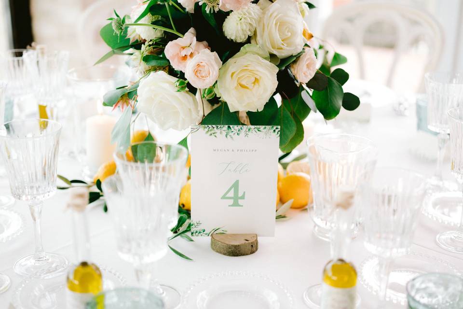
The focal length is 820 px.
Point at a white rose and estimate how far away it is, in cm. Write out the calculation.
Position in the image: (247, 80)
Opposite edges: (233, 111), (261, 50)
Size in pixels = sqrt((261 - 233)^2 + (111 - 50)^2) = 67 px
Real size: about 9.4 cm
Depth = focal length * real size / size in pixels = 820 * 9.4 / 67 = 115.0 cm
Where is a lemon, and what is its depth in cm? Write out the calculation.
Position in the image: (296, 189)
Opposite edges: (285, 176), (307, 204)
Size in pixels = sqrt((307 - 285)^2 + (204 - 176)^2) = 36 px
Real size: about 5.9 cm
Depth = focal length * real size / size in pixels = 820 * 5.9 / 36 = 134.4 cm
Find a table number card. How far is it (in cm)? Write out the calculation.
Position in the image: (234, 179)
Opposite edges: (231, 232), (237, 125)
Size in pixels = sqrt((237 - 231)^2 + (232 - 125)^2) = 107 px
Real size: about 16.3 cm
Depth = focal length * real size / size in pixels = 820 * 16.3 / 107 = 124.9 cm
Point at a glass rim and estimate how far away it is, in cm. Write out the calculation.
Position in the image: (170, 162)
Opposite edges: (113, 156), (188, 153)
Size in pixels = sqrt((188 - 113)^2 + (156 - 153)^2) = 75 px
Real size: about 9.8 cm
Depth = focal length * real size / size in pixels = 820 * 9.8 / 75 = 107.1 cm
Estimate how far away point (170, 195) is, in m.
1.060
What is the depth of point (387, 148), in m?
1.637
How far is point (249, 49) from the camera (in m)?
1.176
